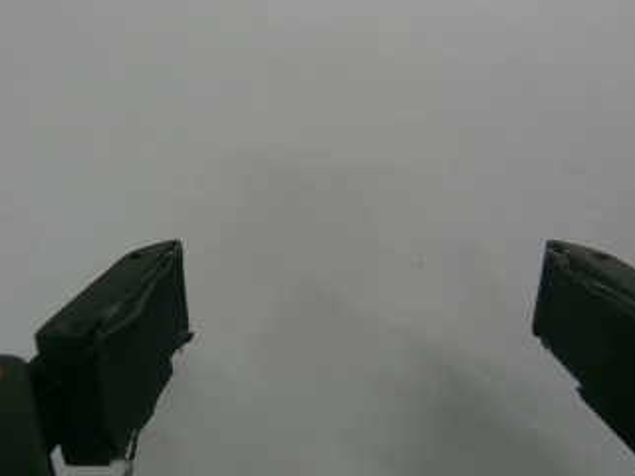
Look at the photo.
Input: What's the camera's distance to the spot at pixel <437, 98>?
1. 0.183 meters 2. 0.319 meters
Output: 1. 0.183 meters
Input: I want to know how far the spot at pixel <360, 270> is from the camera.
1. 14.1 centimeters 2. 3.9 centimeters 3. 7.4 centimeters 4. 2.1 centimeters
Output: 1. 14.1 centimeters
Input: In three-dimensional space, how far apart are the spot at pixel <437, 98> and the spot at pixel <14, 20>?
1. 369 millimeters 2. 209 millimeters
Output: 2. 209 millimeters
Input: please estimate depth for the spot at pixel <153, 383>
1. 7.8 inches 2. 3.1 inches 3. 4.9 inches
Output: 2. 3.1 inches
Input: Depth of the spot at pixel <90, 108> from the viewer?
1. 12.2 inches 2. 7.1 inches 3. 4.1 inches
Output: 2. 7.1 inches
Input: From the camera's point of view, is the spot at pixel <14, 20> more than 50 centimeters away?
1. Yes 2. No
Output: 2. No
